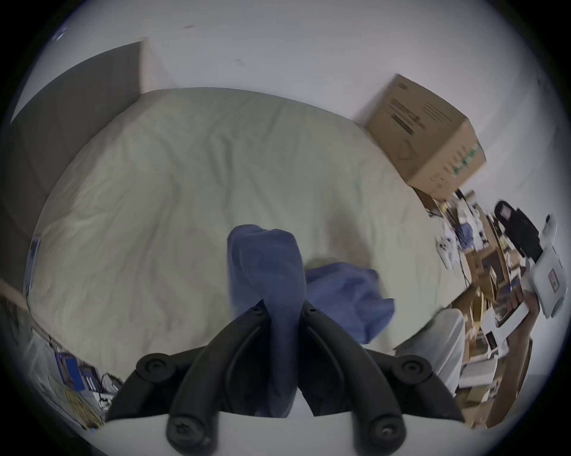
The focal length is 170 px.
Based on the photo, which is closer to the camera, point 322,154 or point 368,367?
point 368,367

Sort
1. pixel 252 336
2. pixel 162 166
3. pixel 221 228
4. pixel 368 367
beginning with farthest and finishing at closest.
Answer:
pixel 162 166
pixel 221 228
pixel 252 336
pixel 368 367

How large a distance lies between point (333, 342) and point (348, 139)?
2.835 ft

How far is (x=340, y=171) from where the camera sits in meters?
0.515

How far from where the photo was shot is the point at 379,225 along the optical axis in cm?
44.2

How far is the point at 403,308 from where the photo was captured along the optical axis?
1.073ft

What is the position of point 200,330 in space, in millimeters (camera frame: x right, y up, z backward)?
(-126, -151, -201)

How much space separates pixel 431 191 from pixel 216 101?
1.258 m

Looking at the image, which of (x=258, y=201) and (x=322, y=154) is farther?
(x=322, y=154)

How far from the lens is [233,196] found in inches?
13.30

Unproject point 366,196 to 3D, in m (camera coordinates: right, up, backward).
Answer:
(0.257, 0.103, -0.493)

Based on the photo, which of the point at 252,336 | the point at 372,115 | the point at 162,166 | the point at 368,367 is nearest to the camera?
the point at 368,367

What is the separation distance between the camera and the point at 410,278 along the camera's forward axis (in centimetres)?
38.4

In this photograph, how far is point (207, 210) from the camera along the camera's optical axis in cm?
30.4

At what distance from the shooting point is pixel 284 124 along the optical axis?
0.582 metres

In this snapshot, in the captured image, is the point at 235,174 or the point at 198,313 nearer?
the point at 198,313

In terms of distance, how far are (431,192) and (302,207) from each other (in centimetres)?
95.0

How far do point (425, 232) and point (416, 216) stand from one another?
0.080 meters

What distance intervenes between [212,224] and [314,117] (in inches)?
30.51

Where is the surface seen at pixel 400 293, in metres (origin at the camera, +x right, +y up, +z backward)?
(0.293, -0.166, -0.346)

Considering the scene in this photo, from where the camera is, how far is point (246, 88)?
0.740 metres

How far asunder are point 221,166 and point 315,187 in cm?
24.2

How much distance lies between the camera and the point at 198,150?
0.377 metres
